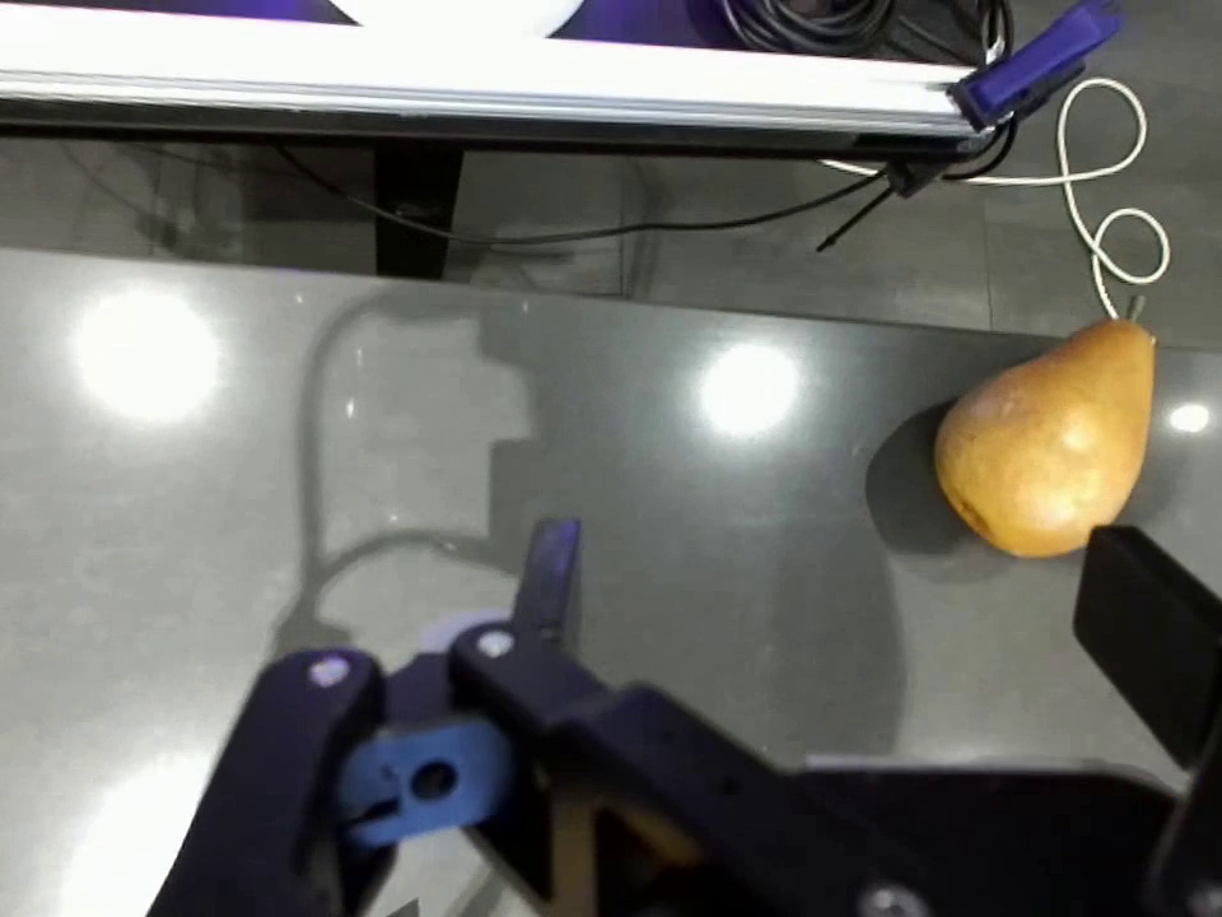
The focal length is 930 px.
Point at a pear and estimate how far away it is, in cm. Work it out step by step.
Pixel: (1044, 440)
Edges: (952, 508), (1153, 400)
Size in the image = √((1153 - 952)² + (508 - 400)²) = 228 px
Real size ≈ 7.9 cm
Depth = focal length · real size / size in the image = 930 · 7.9 / 228 = 32.2 cm
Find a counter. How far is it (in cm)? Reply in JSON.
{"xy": [637, 511], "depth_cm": 32.7}
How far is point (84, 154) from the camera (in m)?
1.196
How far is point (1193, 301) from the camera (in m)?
1.627
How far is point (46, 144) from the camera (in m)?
1.184
